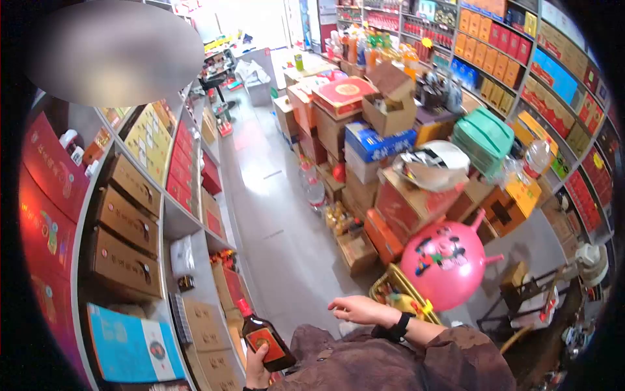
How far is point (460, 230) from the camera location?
0.672 metres

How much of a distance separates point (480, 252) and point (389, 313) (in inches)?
21.32

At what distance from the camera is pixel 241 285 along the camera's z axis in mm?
1167

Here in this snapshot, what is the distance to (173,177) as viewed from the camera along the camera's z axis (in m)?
0.863

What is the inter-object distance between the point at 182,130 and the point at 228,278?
1095 mm

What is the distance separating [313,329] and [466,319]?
1.383 meters

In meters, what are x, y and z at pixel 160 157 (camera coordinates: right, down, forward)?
(-0.810, -0.192, 0.741)

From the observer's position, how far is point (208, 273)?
2.730ft

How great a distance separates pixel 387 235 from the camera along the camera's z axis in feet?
3.353

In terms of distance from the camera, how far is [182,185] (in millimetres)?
937

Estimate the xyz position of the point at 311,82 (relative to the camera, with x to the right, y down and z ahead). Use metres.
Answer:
(-0.075, -0.731, 1.144)

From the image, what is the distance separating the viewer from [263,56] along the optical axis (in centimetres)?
236.0

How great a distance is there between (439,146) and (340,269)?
1114 millimetres

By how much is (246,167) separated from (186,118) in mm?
987

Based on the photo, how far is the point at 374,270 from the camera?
1297 millimetres

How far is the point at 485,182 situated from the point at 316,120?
1082 mm

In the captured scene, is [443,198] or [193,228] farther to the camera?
[193,228]

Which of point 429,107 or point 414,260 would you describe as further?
point 429,107

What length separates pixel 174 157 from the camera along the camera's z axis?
36.60 inches

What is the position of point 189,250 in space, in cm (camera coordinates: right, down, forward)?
(-71.5, 29.2, 86.4)
